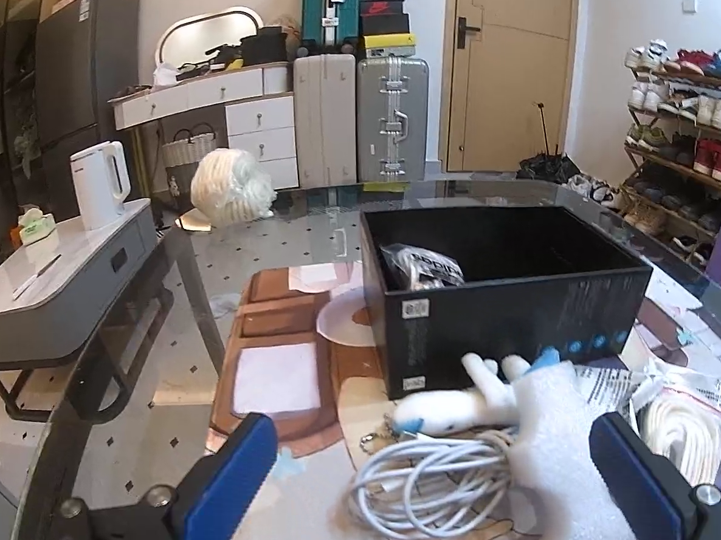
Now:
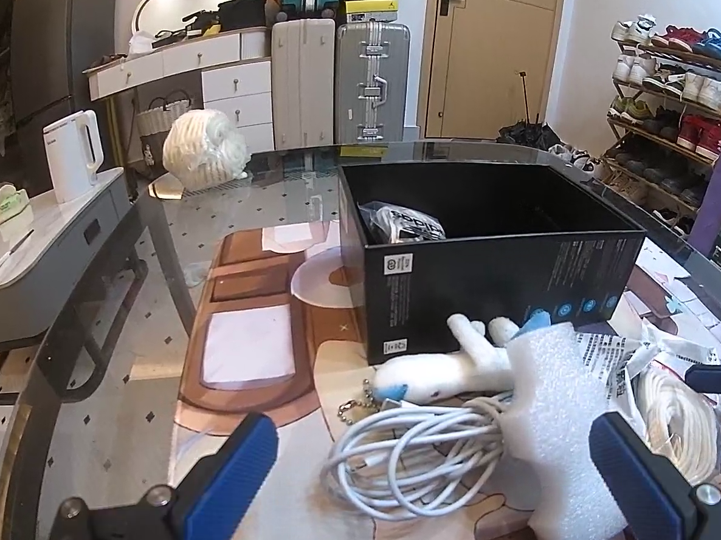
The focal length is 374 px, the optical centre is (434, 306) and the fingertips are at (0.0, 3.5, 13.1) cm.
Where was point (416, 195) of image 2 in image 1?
[435, 237]
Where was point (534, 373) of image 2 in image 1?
[537, 408]
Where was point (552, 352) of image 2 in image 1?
[553, 388]
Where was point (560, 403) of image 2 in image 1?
[562, 434]
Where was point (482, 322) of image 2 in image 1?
[494, 360]
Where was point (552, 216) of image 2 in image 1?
[566, 256]
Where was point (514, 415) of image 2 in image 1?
[520, 447]
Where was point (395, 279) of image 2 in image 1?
[413, 322]
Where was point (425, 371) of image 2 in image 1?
[440, 406]
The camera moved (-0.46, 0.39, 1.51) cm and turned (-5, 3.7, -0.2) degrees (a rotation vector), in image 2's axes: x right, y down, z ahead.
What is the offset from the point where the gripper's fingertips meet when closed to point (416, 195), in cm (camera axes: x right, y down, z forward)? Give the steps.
Match in image 1: (435, 237)
Lens distortion: small
Corrected for the turn = (435, 237) rotated by (5, -3.7, 0.2) degrees = (411, 202)
Shift in y = 202 − 195 = 7 px, too small to triangulate
Estimated depth ≈ 27.0 cm
Right of the camera ≈ -1.4 cm
Down from the camera ≈ -8.3 cm
From the fingertips = (right, down, depth) − fingertips = (-1.4, -8.3, 27.0) − (0.0, 3.5, 13.1) = (-1.4, -11.8, 13.9) cm
If I closed now, would that point be between the fingertips? no
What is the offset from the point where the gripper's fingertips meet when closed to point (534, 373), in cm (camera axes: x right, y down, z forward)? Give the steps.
Match in image 1: (537, 408)
Lens distortion: too large to triangulate
Estimated depth ≈ 13.3 cm
Right of the camera ≈ 3.7 cm
Down from the camera ≈ 2.5 cm
From the fingertips = (right, down, depth) − fingertips = (3.7, 2.5, 13.3) − (0.0, 3.5, 13.1) = (3.7, -1.0, 0.2) cm
If I closed now, would that point be between the fingertips? maybe
